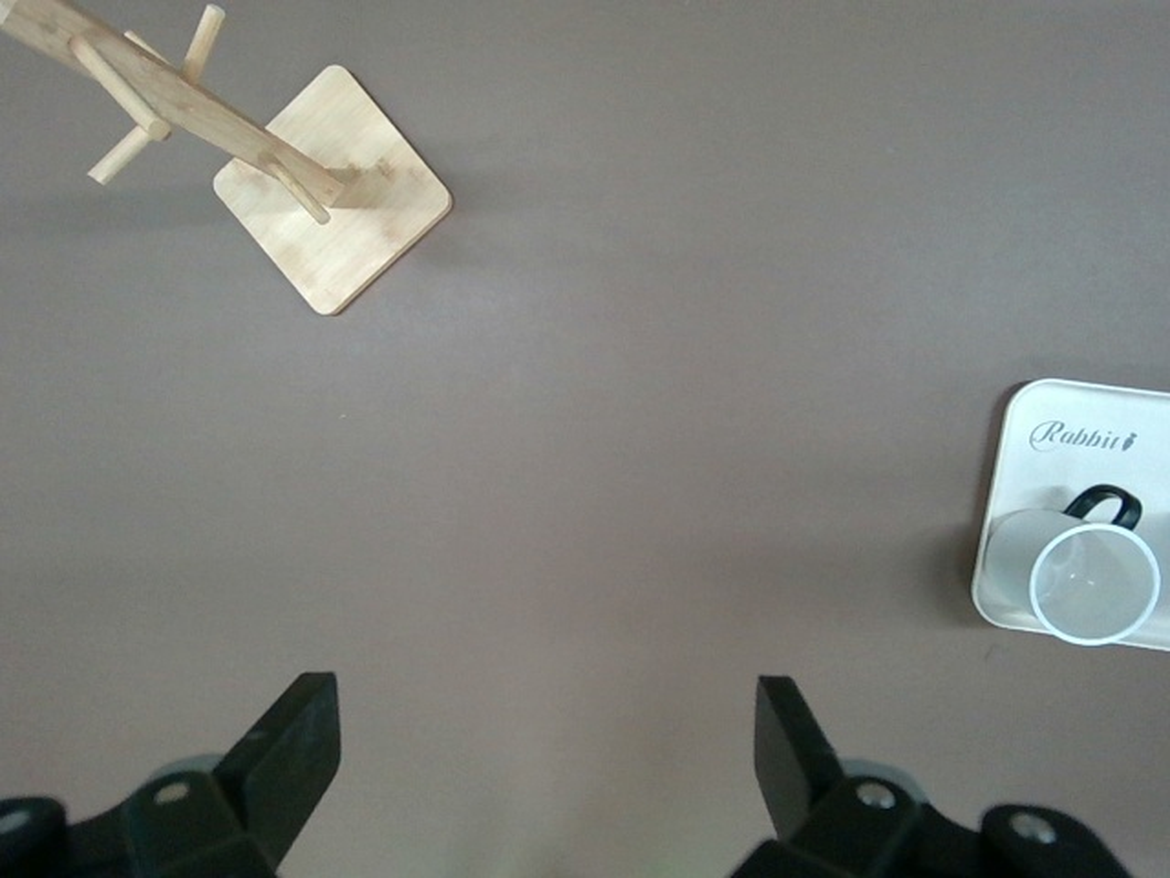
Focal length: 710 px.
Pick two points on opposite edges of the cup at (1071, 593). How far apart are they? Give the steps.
Real size ~ 10.8 cm
Endpoints: (1048, 510), (1086, 644)
Apparent size = sqrt((1086 - 1048)**2 + (644 - 510)**2) = 139 px
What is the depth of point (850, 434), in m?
0.626
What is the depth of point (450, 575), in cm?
66.4
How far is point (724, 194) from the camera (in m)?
0.613
